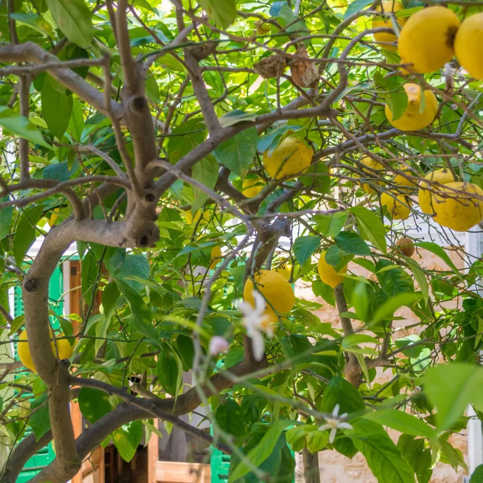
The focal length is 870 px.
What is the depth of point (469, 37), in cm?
86.5
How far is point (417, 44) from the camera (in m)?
0.90
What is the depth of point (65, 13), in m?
1.07
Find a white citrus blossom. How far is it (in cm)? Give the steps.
Location: (256, 322)
Opposite edges: (254, 290), (262, 358)
Size in pixels = √((262 − 254)² + (358 − 290)²) = 68 px
Real size ≈ 5.0 cm
Distance from the camera = focal length × real size / size in pixels = 870 × 5.0 / 68 = 64.0 cm
